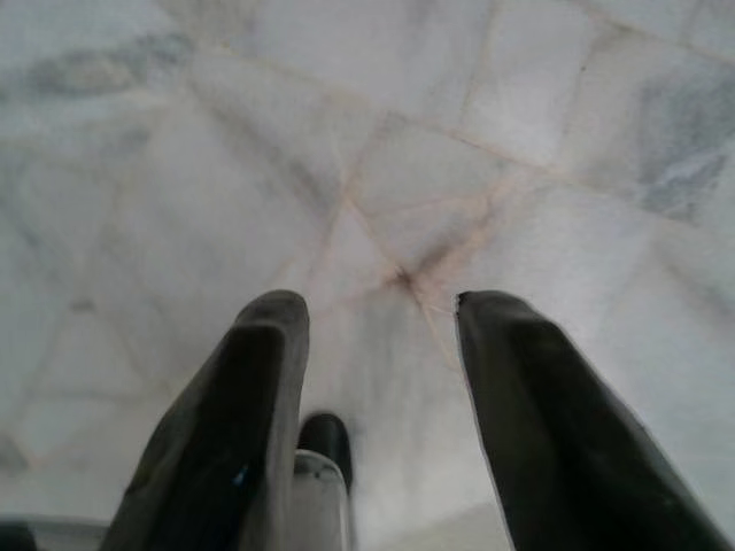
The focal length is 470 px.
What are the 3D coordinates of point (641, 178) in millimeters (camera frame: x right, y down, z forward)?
(392, -134, 654)

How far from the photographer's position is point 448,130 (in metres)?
0.668

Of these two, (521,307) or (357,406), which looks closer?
(521,307)

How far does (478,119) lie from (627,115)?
0.708 ft

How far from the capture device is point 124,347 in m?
0.657

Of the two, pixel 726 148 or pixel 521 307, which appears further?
pixel 726 148

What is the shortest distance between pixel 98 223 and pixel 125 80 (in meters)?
0.223

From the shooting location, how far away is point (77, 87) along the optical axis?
0.710 metres

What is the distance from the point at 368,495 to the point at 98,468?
0.377 m

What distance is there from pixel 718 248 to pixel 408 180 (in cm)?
44.4

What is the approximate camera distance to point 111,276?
2.195 feet

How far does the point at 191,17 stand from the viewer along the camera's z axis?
0.706 m

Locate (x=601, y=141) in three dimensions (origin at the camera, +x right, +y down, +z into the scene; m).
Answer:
(0.337, -0.188, 0.661)

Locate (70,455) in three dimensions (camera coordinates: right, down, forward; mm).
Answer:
(-414, 256, 646)

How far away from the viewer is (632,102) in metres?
0.666

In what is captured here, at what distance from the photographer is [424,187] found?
660mm

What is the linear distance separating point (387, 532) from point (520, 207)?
48.1cm

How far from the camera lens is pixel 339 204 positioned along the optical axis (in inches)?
26.12

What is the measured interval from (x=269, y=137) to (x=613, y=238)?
1.685 feet

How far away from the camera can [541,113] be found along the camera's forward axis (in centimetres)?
66.7
